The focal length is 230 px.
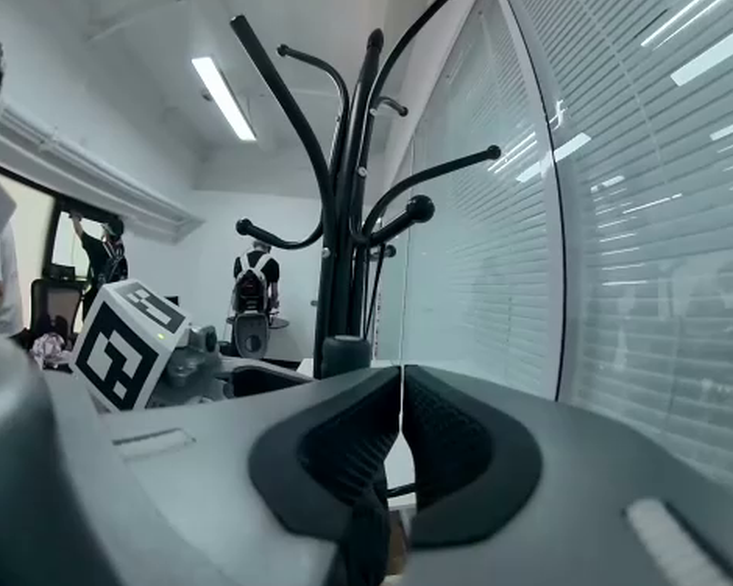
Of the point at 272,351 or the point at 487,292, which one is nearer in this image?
the point at 487,292

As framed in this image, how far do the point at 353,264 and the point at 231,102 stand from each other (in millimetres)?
2917

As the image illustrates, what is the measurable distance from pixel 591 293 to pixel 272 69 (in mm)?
516

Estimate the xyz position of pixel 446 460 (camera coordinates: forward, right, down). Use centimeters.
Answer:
(7.9, 2.8, 6.5)

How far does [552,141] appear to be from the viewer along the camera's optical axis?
31.8cm

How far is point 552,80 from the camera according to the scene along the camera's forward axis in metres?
0.275

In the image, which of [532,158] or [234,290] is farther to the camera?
[234,290]

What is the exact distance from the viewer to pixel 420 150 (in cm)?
135.7

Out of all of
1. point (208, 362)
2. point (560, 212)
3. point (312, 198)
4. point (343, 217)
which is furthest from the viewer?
point (312, 198)

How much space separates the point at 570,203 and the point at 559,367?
1.005 feet

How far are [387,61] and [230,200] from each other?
4.421m

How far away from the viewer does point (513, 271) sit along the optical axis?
0.490 meters

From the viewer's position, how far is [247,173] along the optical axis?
3.692 meters

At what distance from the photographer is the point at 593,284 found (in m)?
0.276

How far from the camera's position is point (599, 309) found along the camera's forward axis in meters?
0.266

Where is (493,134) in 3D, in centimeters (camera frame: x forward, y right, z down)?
(53.2, 36.7, -46.4)

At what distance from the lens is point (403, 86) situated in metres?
2.142

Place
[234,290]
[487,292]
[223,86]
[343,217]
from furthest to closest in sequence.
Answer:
1. [234,290]
2. [223,86]
3. [487,292]
4. [343,217]

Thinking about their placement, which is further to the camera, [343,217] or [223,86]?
[223,86]

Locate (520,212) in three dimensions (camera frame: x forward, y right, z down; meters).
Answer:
(0.454, 0.356, -0.181)

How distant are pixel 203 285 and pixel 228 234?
97.0 cm

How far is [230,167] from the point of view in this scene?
145.40 inches

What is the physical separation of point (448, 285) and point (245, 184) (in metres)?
4.152
